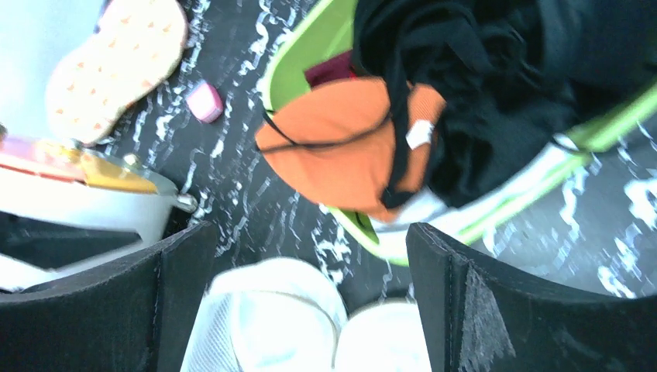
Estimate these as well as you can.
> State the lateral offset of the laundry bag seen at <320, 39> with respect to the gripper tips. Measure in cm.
0.4 centimeters to the right.
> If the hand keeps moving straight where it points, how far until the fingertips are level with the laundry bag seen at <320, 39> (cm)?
28.8 centimeters.
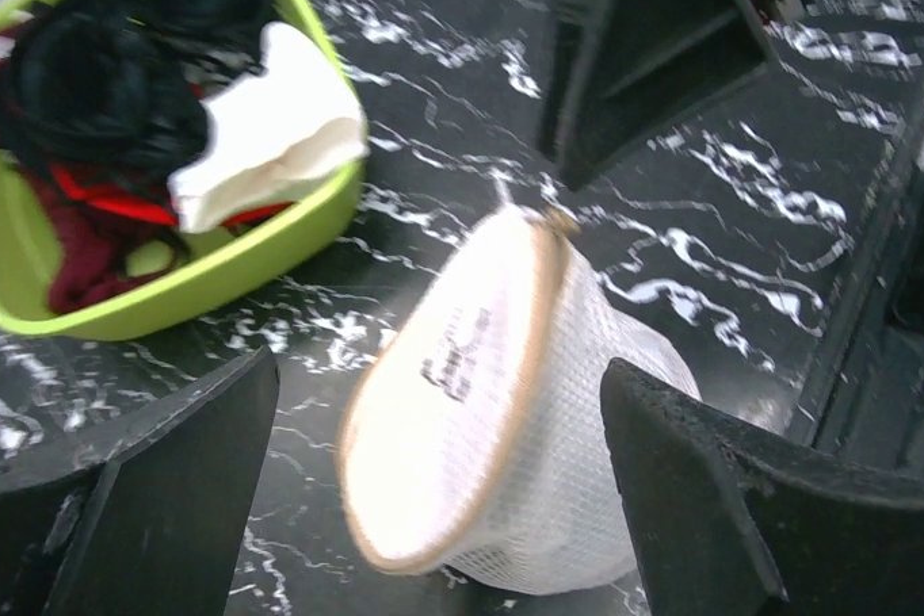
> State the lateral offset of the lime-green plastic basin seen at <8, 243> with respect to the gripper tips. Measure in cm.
31.0 centimeters to the left.
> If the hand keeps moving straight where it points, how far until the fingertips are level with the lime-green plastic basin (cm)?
21.1 centimeters.
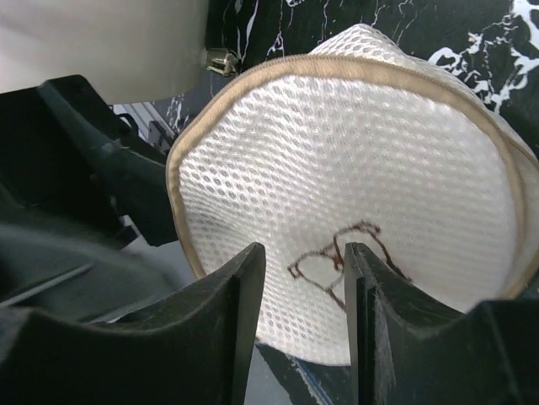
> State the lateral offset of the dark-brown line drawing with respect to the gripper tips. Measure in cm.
2.5 centimeters to the right.
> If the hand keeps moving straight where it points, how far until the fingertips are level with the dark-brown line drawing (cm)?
0.9 centimeters.
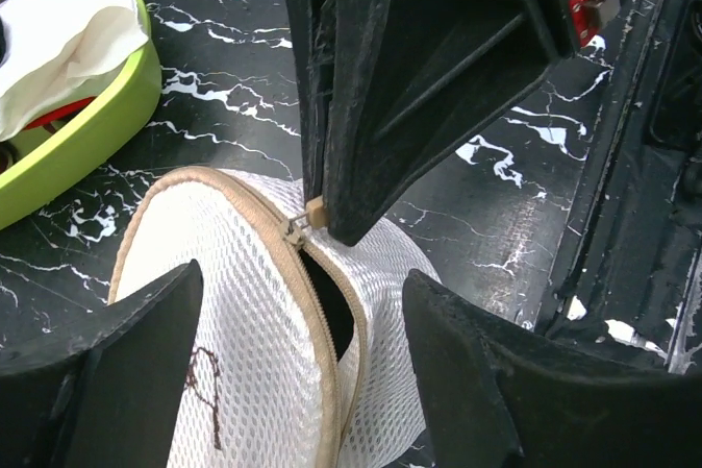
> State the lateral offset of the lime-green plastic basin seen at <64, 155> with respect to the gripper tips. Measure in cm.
16.1 centimeters to the left.
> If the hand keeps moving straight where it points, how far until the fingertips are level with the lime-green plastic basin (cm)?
14.4 centimeters.
